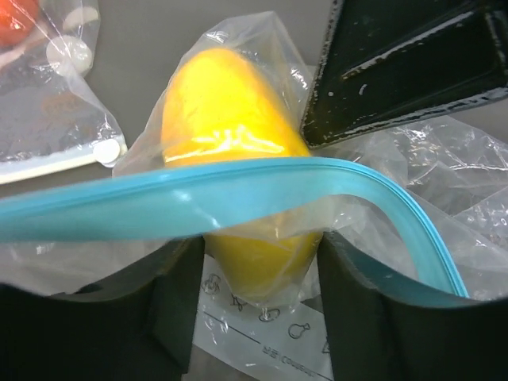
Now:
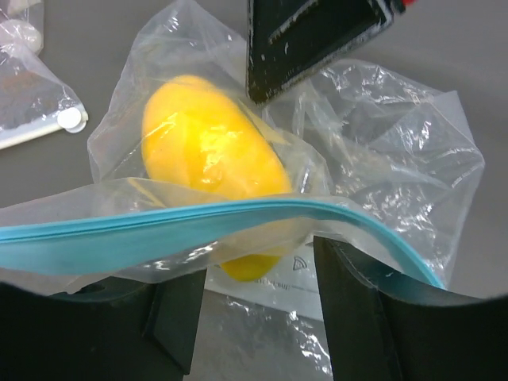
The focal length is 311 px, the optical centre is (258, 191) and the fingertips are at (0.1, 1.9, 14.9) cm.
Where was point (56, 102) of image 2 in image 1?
[95, 131]
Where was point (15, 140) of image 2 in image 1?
[46, 169]
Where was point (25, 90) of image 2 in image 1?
[65, 114]
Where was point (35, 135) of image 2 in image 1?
[67, 166]
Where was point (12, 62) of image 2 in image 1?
[57, 81]
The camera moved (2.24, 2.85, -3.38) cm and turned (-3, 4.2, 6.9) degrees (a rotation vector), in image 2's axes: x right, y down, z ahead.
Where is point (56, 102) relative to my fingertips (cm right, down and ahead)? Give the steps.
Match in image 1: (95, 131)
Lens distortion: small
Without the rotation = (95, 131) rotated by (3, -4.2, -6.9) degrees = (55, 134)
Parallax in y = 134 - 102 = 32 px
Pixels from centre = 134 - 191 = -57 px
Depth = (focal length · move down - pixels from centre · move ahead) / parallax = (311 · 2.85 - (-57) · (-3.38)) / 32 = (886.35 - 192.66) / 32 = 693.69 / 32 = 21.7 cm
Right of the camera = (x - centre x) · depth / focal length = (56 - 258) · 21.7 / 311 = -14.1 cm
Down from the camera = (y - centre y) · depth / focal length = (102 - 191) · 21.7 / 311 = -6.2 cm
Offset = (right, down, depth) - fingertips = (-14.1, -6.2, 21.7) - (0.1, 1.9, 14.9) = (-14.2, -8.1, 6.8) cm
Between the fingers? no
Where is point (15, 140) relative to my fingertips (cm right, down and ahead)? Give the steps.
Match in image 1: (46, 169)
Lens distortion: small
Without the rotation = (46, 169) rotated by (3, -4.2, -6.9) degrees = (8, 180)
Parallax in y = 180 - 140 = 40 px
Pixels from centre = 180 - 191 = -11 px
Depth = (focal length · move down - pixels from centre · move ahead) / parallax = (311 · 2.85 - (-11) · (-3.38)) / 40 = (886.35 - 37.18) / 40 = 849.17 / 40 = 21.2 cm
Right of the camera ≈ -16.8 cm
Down from the camera ≈ -3.5 cm
Offset = (right, down, depth) - fingertips = (-16.8, -3.5, 21.2) - (0.1, 1.9, 14.9) = (-16.9, -5.4, 6.3) cm
Between the fingers? no
